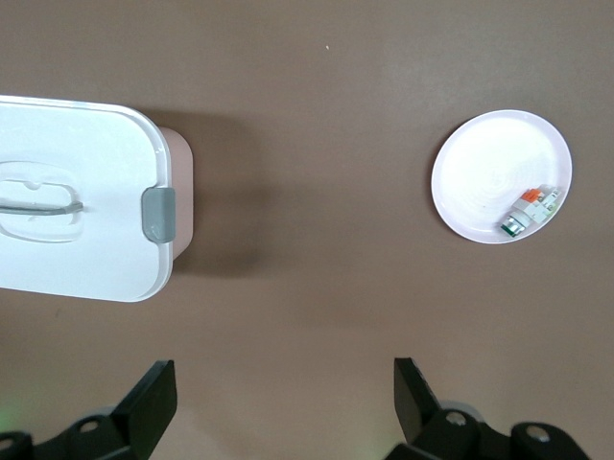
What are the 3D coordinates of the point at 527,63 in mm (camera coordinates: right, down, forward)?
(288, -222, 486)

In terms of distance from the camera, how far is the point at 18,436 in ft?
0.32

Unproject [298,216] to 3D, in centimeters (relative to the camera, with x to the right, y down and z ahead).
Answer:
(-1.6, -2.4, 57.1)

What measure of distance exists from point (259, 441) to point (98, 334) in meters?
0.35

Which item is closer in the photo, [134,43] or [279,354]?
[134,43]

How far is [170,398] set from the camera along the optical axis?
0.474 feet

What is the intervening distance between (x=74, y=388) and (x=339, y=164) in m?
0.65

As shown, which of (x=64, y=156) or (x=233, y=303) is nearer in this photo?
(x=64, y=156)

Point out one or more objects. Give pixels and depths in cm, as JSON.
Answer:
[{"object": "box", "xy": [78, 200], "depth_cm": 43.8}]

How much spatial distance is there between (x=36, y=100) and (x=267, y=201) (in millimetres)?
307

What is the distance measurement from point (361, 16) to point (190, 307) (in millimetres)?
516

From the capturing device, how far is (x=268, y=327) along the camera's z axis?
62.3cm

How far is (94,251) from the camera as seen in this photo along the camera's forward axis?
45.1 cm

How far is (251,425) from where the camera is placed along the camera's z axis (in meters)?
0.68

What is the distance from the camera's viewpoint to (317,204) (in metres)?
0.56

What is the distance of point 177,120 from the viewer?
21.84 inches

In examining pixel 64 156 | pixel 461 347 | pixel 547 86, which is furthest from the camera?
pixel 461 347

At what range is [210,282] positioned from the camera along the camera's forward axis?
614 mm
